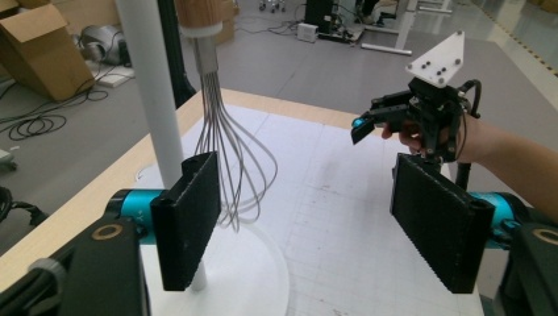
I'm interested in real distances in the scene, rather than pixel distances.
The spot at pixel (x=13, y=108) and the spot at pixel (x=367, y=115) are 219.5 centimetres apart.
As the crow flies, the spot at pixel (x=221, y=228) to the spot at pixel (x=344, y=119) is 40.6 centimetres.
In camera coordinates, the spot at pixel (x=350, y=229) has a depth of 40.8 centimetres.
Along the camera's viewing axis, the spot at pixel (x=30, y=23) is 151.8 centimetres out.
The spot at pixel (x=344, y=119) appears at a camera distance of 66.5 centimetres.
